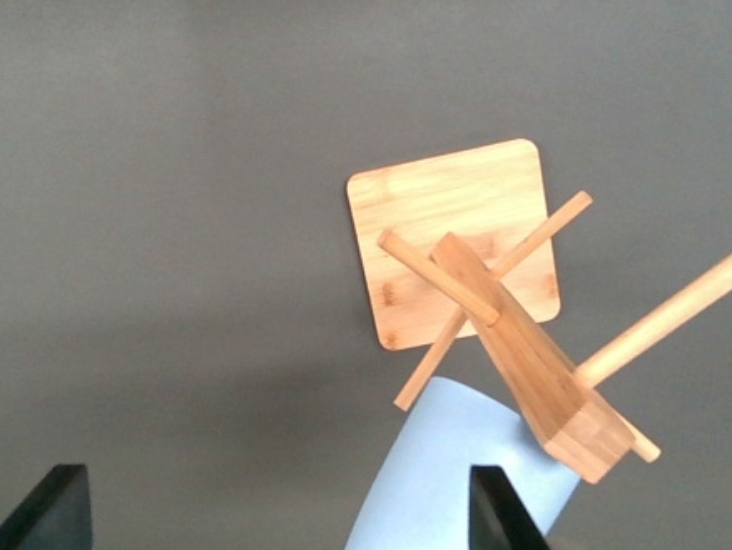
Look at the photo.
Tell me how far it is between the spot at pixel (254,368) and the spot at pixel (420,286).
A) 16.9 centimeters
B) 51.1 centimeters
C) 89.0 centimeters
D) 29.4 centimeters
A)
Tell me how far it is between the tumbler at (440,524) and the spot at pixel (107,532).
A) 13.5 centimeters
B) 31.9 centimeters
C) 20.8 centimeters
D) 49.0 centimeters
D)
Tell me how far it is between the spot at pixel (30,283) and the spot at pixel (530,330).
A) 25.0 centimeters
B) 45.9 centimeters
B)
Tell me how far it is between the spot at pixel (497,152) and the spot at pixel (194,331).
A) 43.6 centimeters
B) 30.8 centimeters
B)
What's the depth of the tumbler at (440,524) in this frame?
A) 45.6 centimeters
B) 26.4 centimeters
B)
